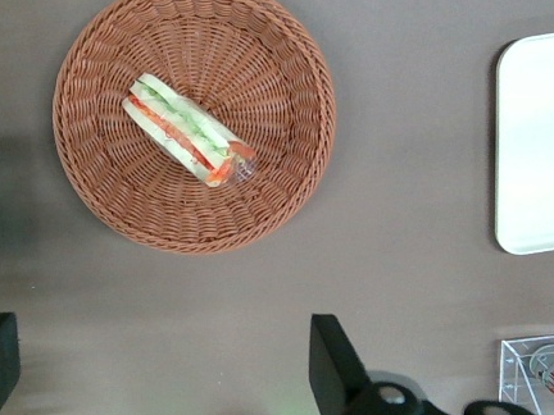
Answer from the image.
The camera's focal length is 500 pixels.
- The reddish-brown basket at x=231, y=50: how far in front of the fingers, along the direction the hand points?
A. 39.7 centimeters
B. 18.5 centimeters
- A
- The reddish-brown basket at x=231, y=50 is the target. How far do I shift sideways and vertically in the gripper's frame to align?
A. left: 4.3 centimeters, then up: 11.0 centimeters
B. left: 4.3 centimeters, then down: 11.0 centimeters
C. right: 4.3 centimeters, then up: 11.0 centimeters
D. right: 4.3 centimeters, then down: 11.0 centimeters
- C
